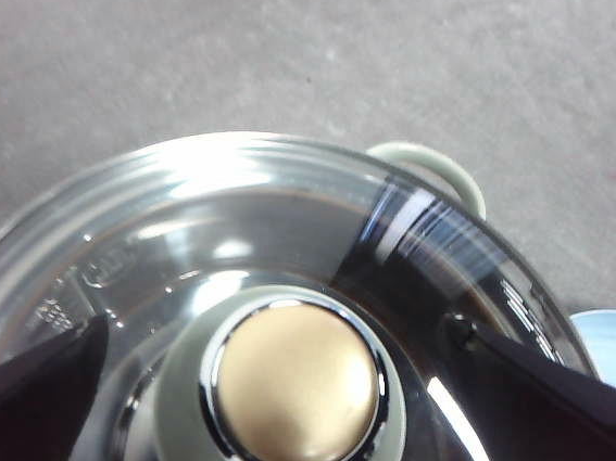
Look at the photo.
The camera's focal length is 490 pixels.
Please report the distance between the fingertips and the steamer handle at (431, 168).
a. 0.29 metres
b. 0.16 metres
b
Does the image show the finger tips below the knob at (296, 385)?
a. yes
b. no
b
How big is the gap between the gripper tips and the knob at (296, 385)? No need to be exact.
0.02 metres
